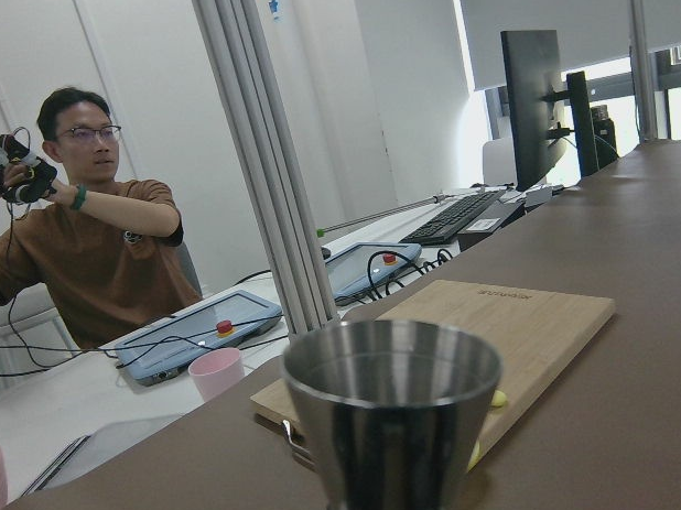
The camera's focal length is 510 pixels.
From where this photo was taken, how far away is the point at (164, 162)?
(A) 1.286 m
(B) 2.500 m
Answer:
B
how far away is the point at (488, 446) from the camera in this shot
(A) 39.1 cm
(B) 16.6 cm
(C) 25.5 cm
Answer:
A
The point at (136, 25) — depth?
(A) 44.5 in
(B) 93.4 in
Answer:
B
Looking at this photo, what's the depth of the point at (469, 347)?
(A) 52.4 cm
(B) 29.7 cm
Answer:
B
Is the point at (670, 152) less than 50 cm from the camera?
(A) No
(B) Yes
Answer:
A
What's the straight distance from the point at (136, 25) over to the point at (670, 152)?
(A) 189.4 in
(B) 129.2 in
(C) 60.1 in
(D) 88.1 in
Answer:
D
